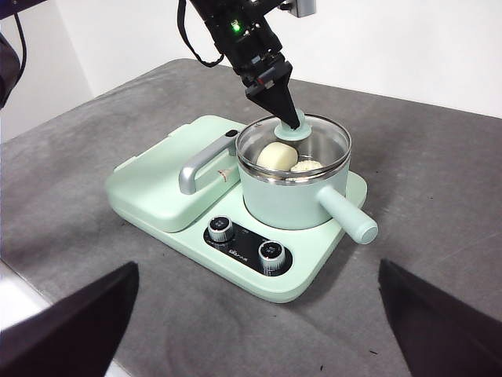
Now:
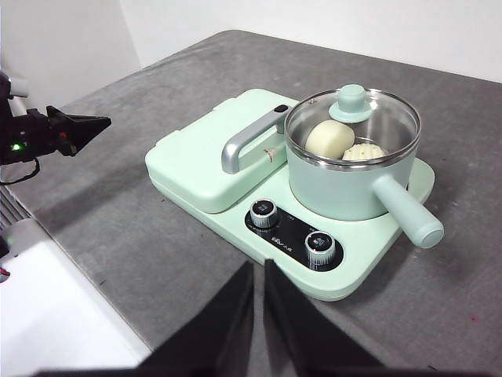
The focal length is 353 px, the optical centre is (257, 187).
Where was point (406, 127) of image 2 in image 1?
[339, 145]
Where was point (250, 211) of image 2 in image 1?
[208, 228]
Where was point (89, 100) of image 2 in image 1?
[41, 130]
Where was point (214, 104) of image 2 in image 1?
[169, 130]
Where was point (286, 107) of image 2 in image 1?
[236, 132]
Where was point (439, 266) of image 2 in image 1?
[376, 264]
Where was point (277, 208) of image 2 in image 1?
[232, 223]
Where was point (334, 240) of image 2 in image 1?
[284, 248]
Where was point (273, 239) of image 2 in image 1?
[230, 251]
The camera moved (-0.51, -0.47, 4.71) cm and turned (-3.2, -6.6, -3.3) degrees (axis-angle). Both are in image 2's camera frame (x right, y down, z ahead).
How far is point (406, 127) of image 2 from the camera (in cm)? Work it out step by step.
In image 1: (339, 145)
Lens distortion: small
With the camera's turn undone = (339, 145) rotated by (3.2, 6.6, 3.3) degrees = (387, 129)
Disparity in x = 387 - 406 = -19 px
Pixels from centre = 387 - 257 = 130 px
Depth = (focal length * move right - pixels from centre * move ahead) / disparity = (353 * (-0.51) - 130 * 4.71) / (-19) = (-180.03 - 612.3) / (-19) = -792.33 / (-19) = 41.7 cm
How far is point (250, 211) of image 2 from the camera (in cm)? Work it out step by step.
In image 1: (208, 228)
Lens distortion: small
With the camera's turn undone = (208, 228) rotated by (3.2, 6.6, 3.3) degrees = (247, 206)
Disparity in y = 206 - 211 = -5 px, too small to triangulate
Depth ≈ 43.2 cm
